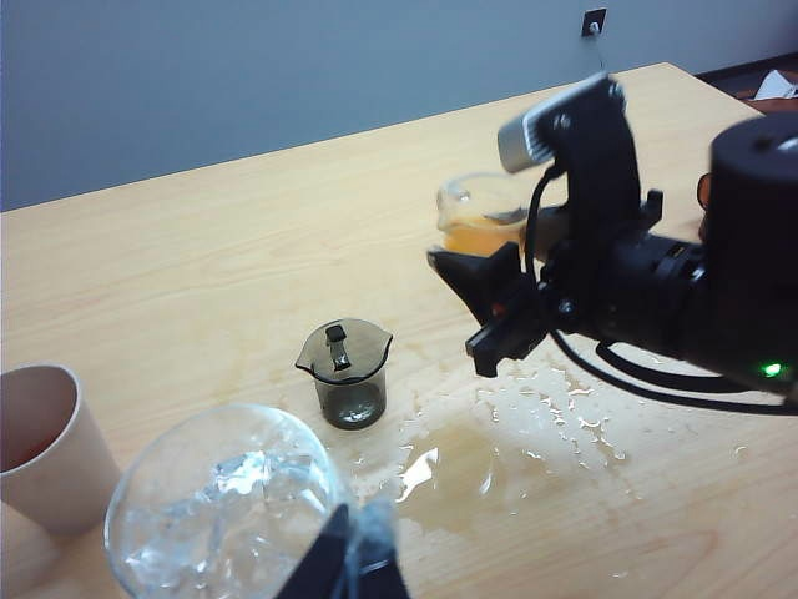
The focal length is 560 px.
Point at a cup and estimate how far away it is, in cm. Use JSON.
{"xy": [59, 477], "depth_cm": 31.8}
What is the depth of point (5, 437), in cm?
34.6
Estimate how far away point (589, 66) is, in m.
2.185
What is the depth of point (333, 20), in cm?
163.0
